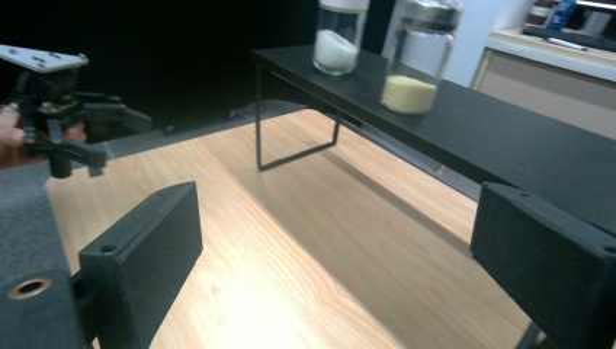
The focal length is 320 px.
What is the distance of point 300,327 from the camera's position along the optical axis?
15.45 inches

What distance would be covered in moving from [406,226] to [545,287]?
50.8cm

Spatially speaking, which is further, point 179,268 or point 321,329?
point 321,329

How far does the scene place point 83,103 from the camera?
0.45 metres

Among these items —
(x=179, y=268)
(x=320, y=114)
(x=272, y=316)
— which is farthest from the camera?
(x=320, y=114)

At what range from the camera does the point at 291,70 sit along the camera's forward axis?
454mm

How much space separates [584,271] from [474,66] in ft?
5.75

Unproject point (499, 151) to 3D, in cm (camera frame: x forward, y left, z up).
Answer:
(29.8, -18.1, 2.2)

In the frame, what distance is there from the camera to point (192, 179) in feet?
2.06

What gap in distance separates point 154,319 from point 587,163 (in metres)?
0.38

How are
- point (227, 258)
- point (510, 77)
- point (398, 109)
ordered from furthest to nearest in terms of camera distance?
point (510, 77) > point (227, 258) > point (398, 109)

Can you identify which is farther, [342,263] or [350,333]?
[342,263]

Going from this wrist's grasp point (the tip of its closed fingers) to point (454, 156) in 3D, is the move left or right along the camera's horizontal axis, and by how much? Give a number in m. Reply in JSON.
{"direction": "right", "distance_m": 0.124}

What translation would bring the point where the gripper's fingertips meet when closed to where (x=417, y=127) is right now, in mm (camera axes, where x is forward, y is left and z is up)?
(216, -105, 56)

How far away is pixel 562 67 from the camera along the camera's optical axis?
1.27 meters

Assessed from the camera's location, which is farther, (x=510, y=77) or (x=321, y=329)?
(x=510, y=77)

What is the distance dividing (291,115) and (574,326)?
0.89 m

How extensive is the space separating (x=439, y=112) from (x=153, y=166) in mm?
553

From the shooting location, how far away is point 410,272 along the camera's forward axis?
1.565 feet

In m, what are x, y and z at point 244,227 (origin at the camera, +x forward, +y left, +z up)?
(0.531, 0.106, -0.088)

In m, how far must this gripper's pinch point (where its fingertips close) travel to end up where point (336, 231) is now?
0.44

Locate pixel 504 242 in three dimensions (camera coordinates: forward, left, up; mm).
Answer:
(86, -54, -18)

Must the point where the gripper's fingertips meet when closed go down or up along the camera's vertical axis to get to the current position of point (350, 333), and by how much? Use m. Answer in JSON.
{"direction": "down", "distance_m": 0.190}

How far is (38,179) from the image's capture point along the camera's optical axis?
150.3 centimetres

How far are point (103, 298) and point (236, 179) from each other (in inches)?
23.20

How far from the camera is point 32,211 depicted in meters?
1.33

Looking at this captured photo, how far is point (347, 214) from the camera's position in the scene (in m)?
0.58
